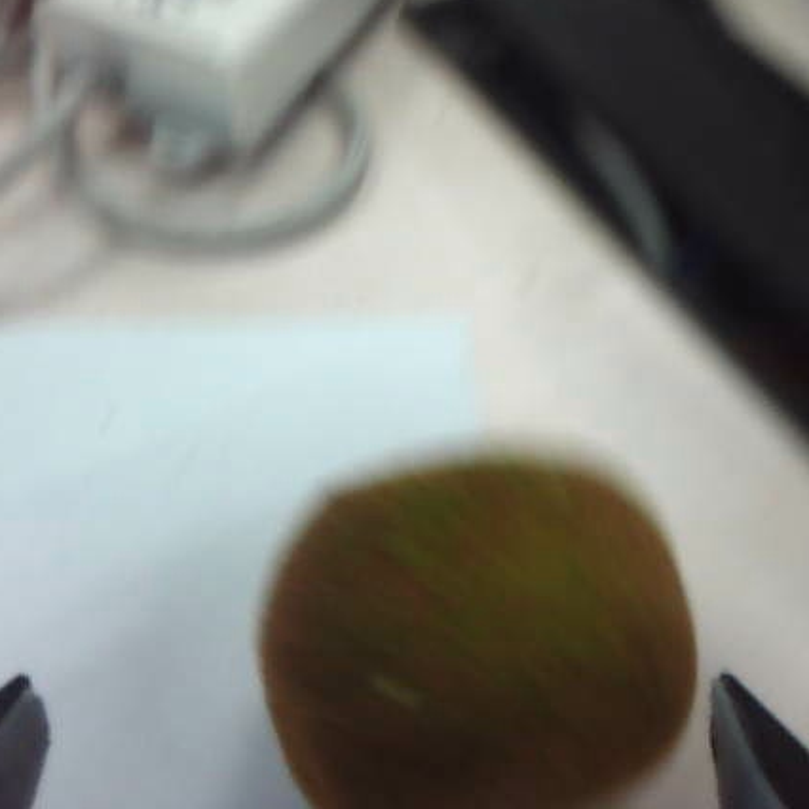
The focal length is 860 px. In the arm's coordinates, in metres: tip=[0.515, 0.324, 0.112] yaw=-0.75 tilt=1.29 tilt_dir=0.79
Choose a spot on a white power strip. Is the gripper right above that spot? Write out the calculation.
White power strip: at (223, 0)
Going straight down, the gripper lands at: (365, 763)
Gap right in the image ≈ -0.055 m
Gap up in the image ≈ 0.185 m
Image right, in the arm's axes = (cos(yaw), sin(yaw)) = (cos(-0.75), sin(-0.75)) = (0.732, -0.682)
Image up, in the arm's axes = (-sin(yaw), cos(yaw)) = (0.682, 0.732)
Move = gap right × image right + gap up × image up = -0.055 × (0.732, -0.682) + 0.185 × (0.682, 0.732) = (0.086, 0.173) m
Goal = tip + move = (0.515, 0.324) + (0.086, 0.173) = (0.601, 0.497) m
Length of the move = √(0.086² + 0.173²) = 0.193 m
Lined up (within 0.02 m)? 0.193 ≥ 0.02, so no
